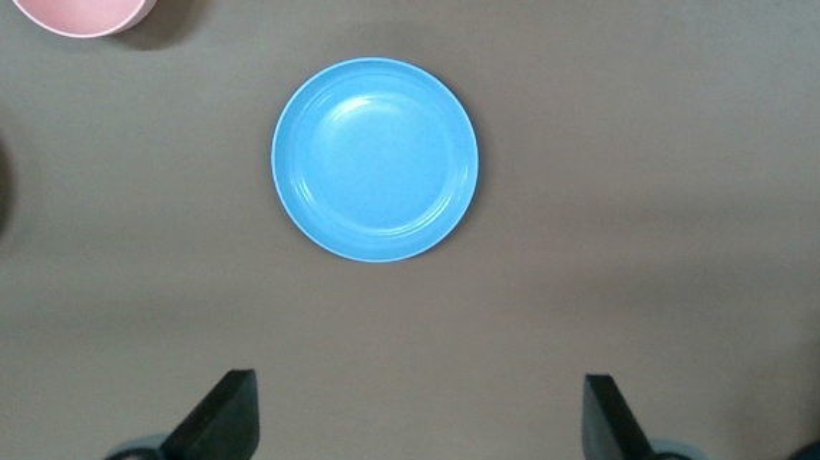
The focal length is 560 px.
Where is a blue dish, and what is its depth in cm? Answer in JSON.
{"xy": [374, 159], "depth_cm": 55.1}
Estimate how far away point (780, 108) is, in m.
0.553
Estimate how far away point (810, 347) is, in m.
0.591
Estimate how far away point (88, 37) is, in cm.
53.7
